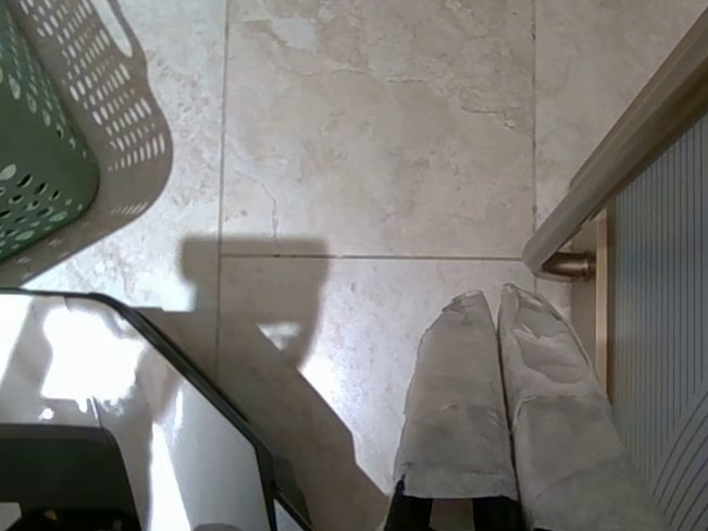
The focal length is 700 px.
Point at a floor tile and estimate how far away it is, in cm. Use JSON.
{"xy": [377, 69], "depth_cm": 74.2}
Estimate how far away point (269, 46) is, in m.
0.740
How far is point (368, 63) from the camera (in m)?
0.742
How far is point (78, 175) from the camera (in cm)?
65.8
